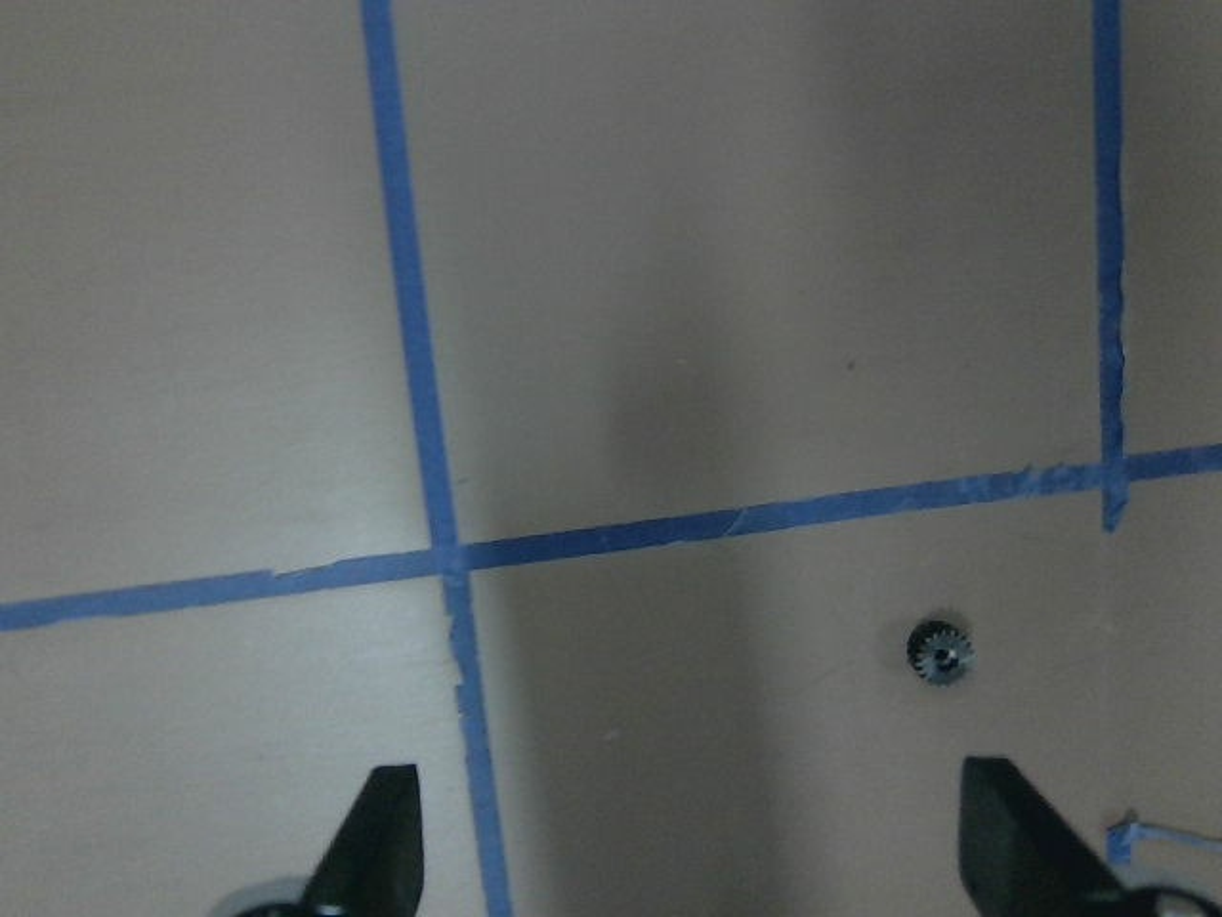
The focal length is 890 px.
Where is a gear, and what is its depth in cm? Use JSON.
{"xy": [940, 650], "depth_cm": 33.0}
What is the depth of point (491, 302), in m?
0.309
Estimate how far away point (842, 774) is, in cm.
34.0
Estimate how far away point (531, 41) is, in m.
0.297
